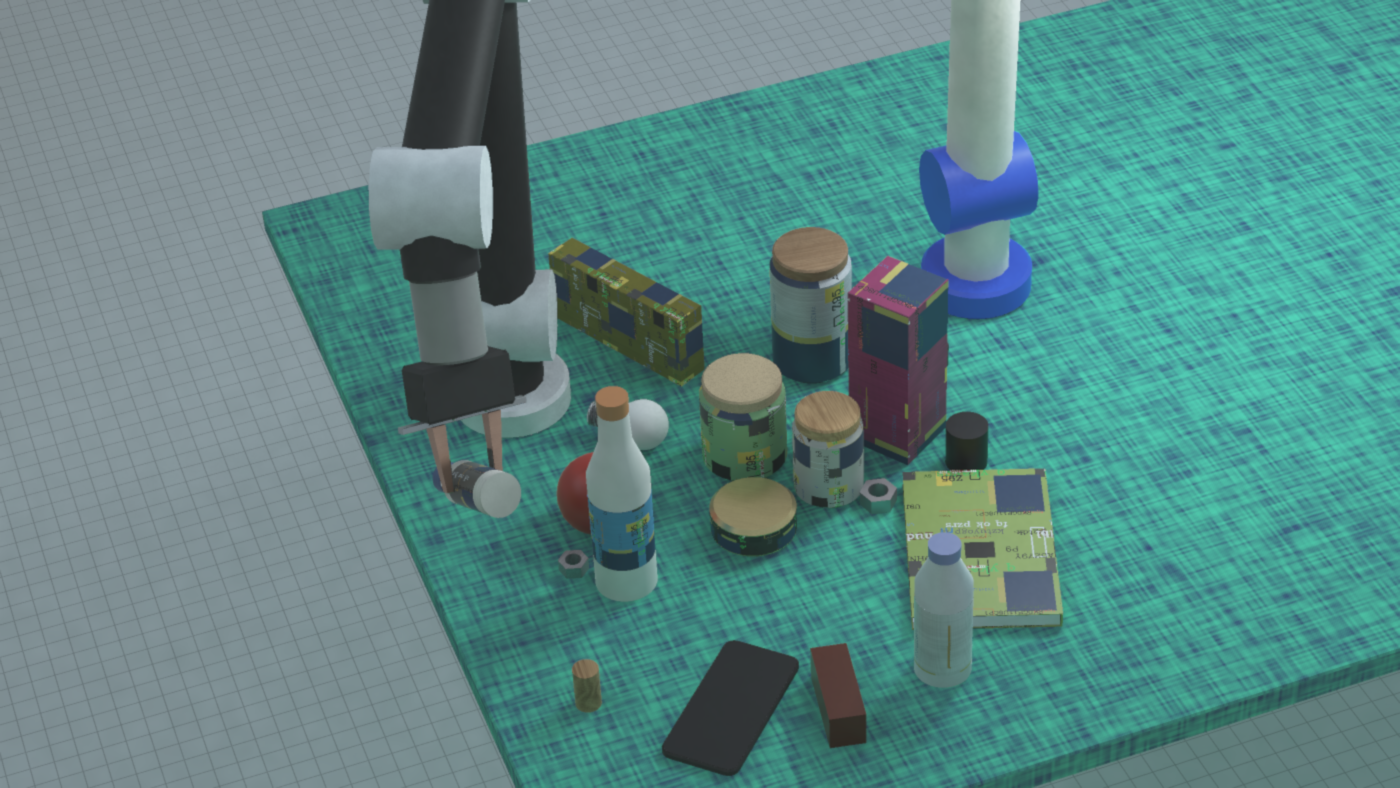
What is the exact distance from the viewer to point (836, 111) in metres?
3.43

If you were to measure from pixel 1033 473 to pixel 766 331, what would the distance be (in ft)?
1.21

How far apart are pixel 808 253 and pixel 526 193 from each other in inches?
11.76

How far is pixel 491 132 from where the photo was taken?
9.288 ft

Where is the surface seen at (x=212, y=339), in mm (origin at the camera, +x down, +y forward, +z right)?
(-84, 4511, -752)

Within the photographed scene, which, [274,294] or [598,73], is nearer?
[274,294]

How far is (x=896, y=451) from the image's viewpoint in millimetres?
2937

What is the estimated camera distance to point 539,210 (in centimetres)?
330.0

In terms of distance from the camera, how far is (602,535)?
9.049ft

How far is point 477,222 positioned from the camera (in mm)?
2616

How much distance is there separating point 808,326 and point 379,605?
1.24m

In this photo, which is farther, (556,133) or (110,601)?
(556,133)

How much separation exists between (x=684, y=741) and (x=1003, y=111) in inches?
29.75

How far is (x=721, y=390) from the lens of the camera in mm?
2878

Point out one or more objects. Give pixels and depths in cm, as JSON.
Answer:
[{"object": "phone", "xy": [730, 708], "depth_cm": 267.9}]

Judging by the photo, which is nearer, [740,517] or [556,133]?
[740,517]

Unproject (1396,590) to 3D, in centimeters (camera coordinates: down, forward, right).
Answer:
(18.6, 277.3, 66.0)

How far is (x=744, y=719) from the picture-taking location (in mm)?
2668
